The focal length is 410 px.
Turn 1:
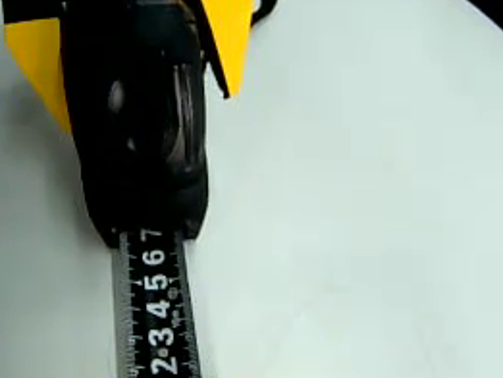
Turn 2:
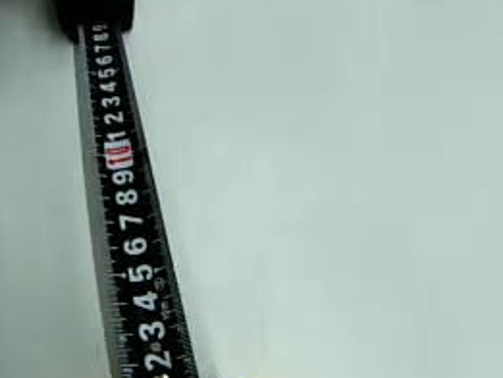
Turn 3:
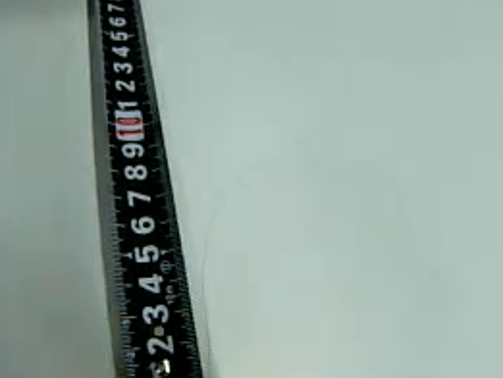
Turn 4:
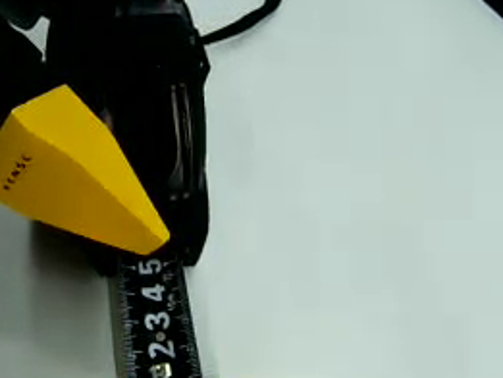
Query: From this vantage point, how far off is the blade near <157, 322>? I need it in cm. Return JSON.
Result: {"answer_cm": 12.0}
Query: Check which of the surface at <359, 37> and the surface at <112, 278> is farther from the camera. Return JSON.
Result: {"answer": "surface at <359, 37>"}
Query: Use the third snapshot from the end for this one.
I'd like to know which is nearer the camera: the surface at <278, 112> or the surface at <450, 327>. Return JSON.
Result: {"answer": "surface at <450, 327>"}
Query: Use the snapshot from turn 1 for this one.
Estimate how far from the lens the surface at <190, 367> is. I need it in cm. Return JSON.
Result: {"answer_cm": 11.6}
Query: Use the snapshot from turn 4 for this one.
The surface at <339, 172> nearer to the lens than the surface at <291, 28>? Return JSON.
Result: {"answer": true}
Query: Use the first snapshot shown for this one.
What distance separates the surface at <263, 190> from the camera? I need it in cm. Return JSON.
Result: {"answer_cm": 18.2}
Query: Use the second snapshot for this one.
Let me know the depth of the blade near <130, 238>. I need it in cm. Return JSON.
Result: {"answer_cm": 13.8}
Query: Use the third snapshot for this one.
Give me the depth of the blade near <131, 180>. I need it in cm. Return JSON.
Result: {"answer_cm": 13.9}
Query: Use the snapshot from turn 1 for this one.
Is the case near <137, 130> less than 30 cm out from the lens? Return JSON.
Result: {"answer": true}
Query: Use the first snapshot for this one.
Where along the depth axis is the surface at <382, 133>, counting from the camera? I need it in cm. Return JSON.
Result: {"answer_cm": 21.1}
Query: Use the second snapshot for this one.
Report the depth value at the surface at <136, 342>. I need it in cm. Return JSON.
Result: {"answer_cm": 11.8}
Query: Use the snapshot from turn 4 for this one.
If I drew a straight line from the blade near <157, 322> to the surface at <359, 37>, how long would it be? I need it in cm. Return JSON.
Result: {"answer_cm": 22.0}
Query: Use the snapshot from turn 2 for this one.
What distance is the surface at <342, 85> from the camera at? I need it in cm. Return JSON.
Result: {"answer_cm": 20.4}
